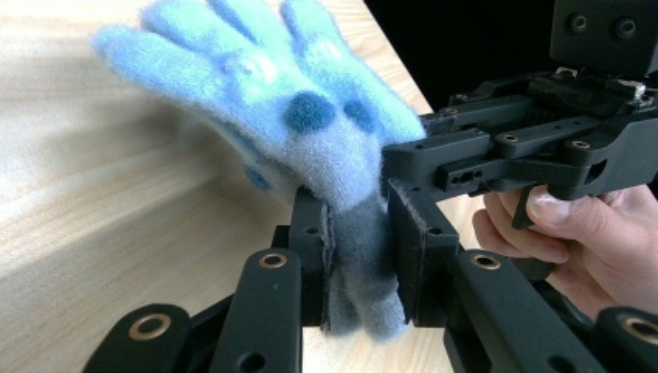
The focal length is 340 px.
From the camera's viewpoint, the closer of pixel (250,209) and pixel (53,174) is pixel (53,174).
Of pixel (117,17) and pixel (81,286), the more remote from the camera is pixel (117,17).
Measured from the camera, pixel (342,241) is 9.0 centimetres away.
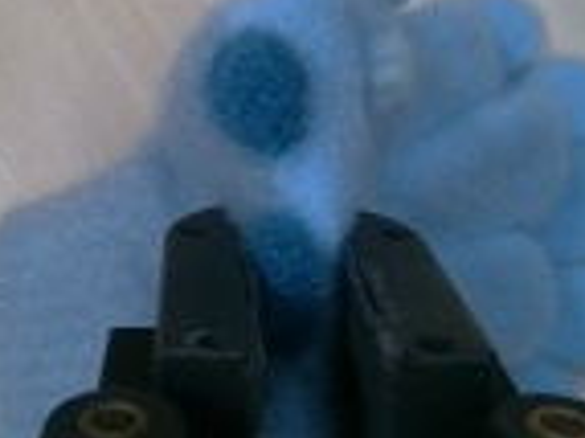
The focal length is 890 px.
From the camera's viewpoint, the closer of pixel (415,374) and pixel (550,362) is pixel (415,374).
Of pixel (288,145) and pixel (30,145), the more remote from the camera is pixel (30,145).
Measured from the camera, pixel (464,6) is 17.7 centimetres away.
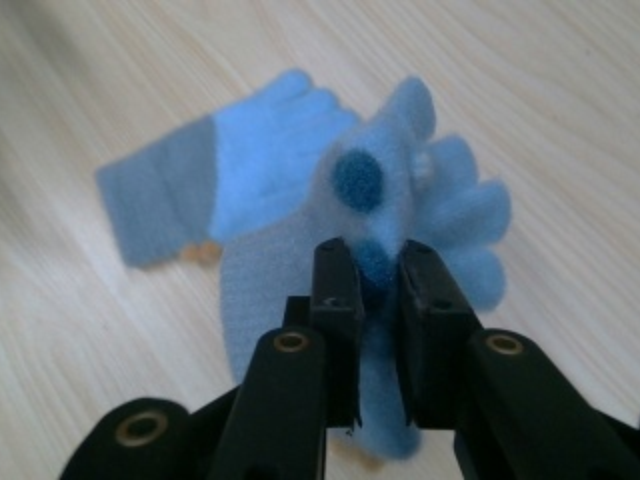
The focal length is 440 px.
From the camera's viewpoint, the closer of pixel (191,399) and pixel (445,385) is pixel (445,385).
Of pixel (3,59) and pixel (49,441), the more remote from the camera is pixel (3,59).
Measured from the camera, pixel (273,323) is 10.8 centimetres away.
